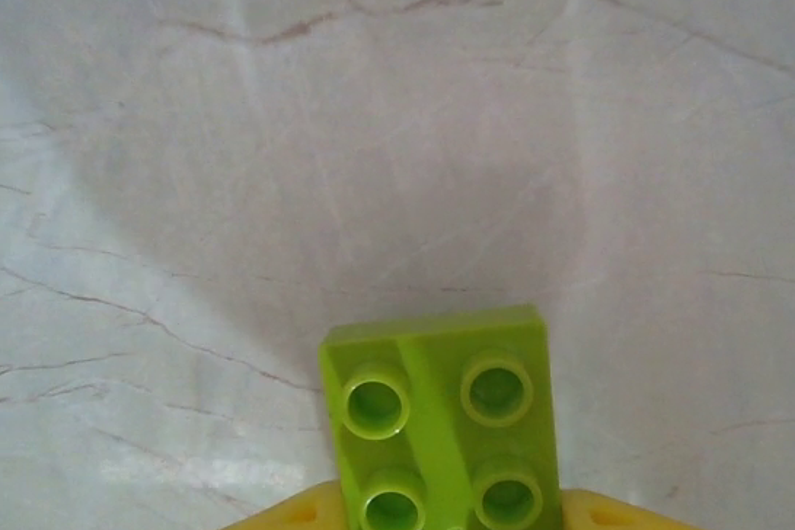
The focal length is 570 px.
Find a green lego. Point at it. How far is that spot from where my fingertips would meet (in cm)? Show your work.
Where the fingertips would meet: at (459, 519), depth ≈ 9.3 cm
Green lego: at (443, 417), depth ≈ 8.0 cm
Forward = object depth − fingertip depth = 8.0 − 9.3 = -1.3 cm
Right of the fingertips ≈ -0.2 cm
Down from the fingertips ≈ -1.9 cm
Straight-line distance = √(forward² + right² + down²) = √((-1.3)² + (-0.2)² + (-1.9)²) = 2.3 cm
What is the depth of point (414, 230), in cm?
9.9
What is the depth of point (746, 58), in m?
0.094
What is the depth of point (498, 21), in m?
0.094
